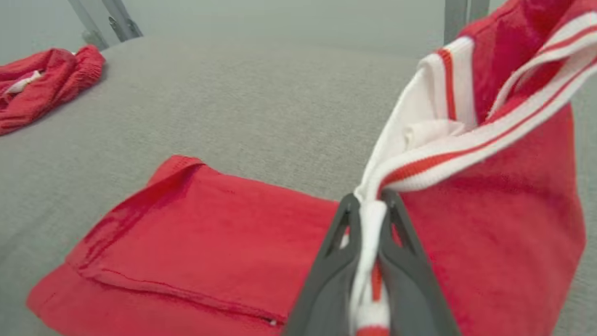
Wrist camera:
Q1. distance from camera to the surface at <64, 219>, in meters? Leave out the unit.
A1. 0.328

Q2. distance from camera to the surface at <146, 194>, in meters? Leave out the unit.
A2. 0.291

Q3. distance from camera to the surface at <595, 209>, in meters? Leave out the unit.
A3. 0.200

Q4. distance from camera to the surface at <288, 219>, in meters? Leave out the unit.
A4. 0.247

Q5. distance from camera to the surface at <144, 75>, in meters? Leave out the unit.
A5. 0.498

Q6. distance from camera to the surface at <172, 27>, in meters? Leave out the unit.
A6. 1.100

